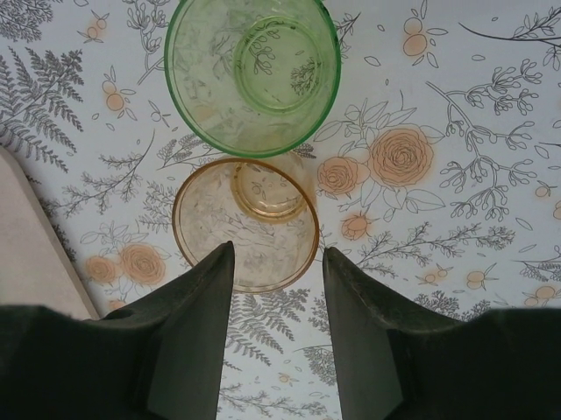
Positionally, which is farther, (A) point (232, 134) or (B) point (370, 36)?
(B) point (370, 36)

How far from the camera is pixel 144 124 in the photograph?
0.777ft

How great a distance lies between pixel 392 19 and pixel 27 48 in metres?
0.235

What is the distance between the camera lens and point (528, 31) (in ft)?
0.602

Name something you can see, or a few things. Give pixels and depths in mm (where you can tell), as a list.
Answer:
- tabletop (456, 262): 240 mm
- amber glass (245, 219)
- green glass (253, 74)

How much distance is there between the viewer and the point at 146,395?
6.0 centimetres

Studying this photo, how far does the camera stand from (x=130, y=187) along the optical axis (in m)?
0.258

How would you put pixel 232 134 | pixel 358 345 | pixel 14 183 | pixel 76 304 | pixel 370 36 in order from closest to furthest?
pixel 358 345 < pixel 232 134 < pixel 370 36 < pixel 14 183 < pixel 76 304

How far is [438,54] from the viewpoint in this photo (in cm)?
19.4

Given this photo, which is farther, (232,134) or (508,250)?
(508,250)

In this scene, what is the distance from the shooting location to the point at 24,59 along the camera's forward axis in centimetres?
23.2

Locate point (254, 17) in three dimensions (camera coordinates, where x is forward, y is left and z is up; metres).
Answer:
(0.201, 0.016, 0.112)

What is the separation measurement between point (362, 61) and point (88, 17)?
0.173m

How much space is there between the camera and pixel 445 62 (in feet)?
0.639

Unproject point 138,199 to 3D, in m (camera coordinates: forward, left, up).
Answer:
(0.260, 0.109, 0.007)

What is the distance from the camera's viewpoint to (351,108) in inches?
8.36

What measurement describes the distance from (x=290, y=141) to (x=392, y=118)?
3.55 inches

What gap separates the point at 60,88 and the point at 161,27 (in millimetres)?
88
